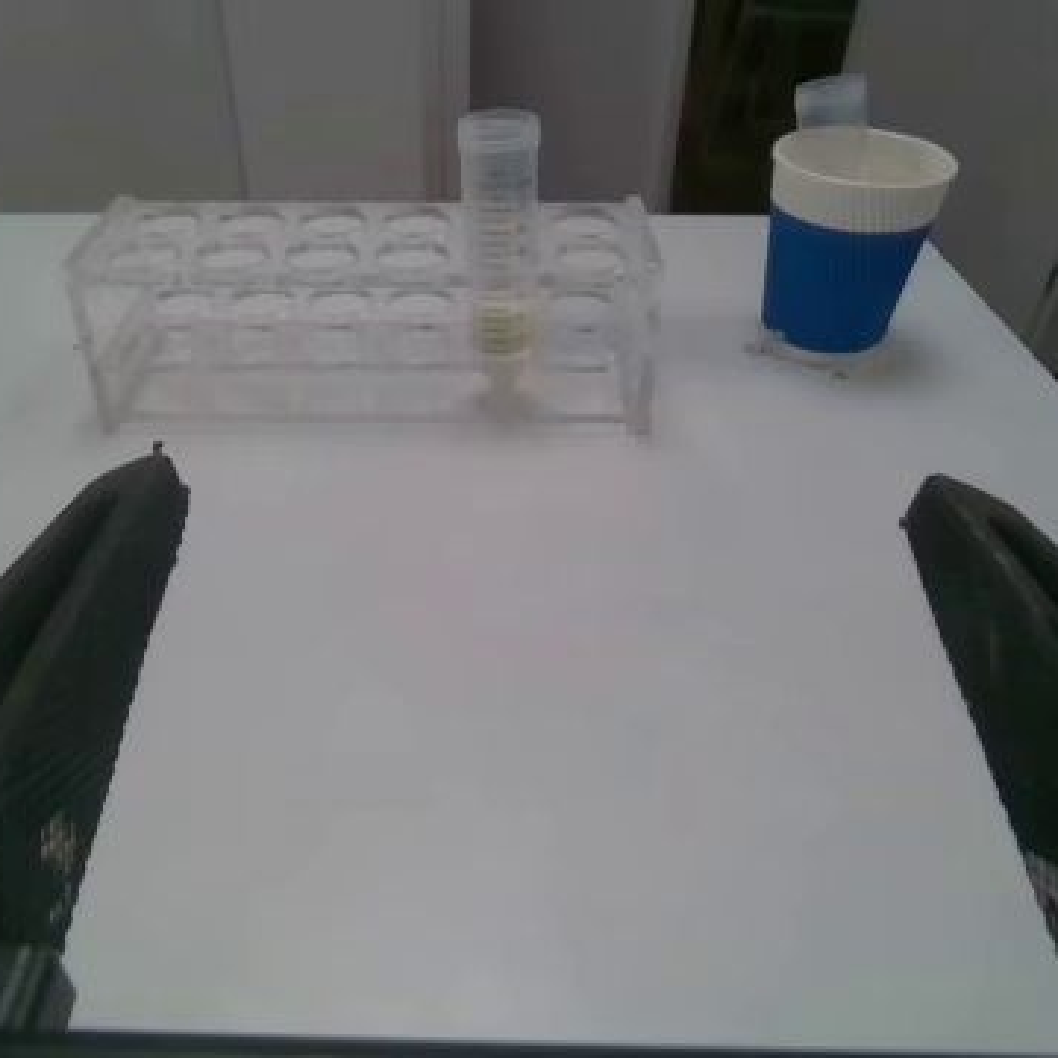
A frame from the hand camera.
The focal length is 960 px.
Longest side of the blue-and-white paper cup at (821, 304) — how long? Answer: about 10.1 cm
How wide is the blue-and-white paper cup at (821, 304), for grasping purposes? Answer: about 6.2 cm
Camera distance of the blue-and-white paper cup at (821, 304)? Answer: about 43.6 cm
